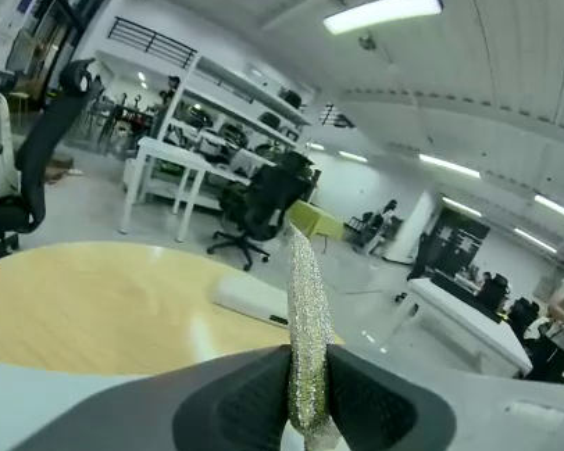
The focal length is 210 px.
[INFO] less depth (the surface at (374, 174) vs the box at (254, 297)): The box at (254, 297)
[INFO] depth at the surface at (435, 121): 9.3 feet
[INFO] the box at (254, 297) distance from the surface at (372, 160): 21.1 feet
